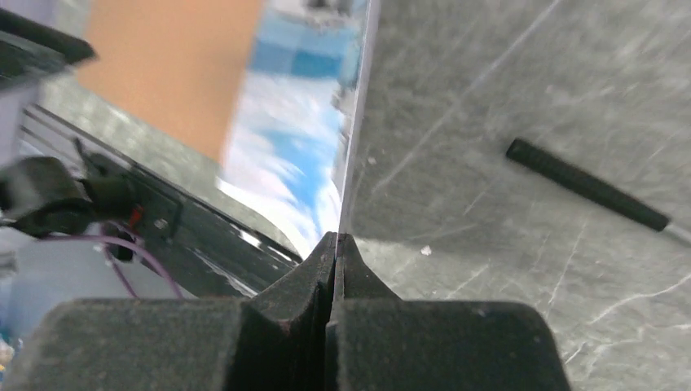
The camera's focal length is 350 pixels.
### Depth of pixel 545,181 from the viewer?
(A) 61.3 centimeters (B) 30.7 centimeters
(B)

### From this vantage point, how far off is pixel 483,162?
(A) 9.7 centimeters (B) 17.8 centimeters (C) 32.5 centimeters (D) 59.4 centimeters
(C)

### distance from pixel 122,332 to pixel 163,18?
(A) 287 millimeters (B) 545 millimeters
(B)

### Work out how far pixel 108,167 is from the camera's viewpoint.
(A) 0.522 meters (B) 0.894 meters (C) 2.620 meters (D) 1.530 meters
(A)

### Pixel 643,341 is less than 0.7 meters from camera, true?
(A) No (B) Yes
(B)

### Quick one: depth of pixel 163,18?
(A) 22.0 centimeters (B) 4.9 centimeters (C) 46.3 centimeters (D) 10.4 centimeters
(C)

